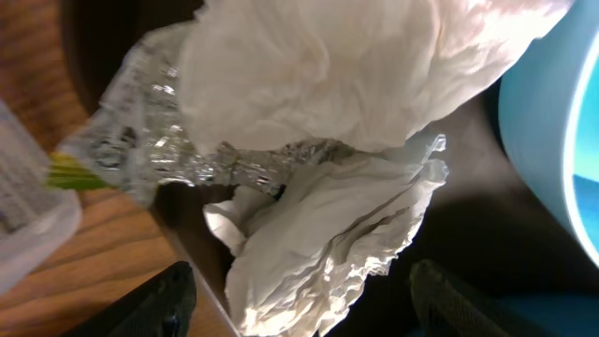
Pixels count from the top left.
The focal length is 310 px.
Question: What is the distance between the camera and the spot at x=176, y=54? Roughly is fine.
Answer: Somewhere near 7 centimetres.

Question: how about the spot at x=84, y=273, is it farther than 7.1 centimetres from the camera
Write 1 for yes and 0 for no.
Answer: 1

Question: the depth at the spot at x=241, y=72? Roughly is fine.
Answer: Around 6 centimetres.

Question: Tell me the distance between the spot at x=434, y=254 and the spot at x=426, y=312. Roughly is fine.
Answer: 5 centimetres or so.

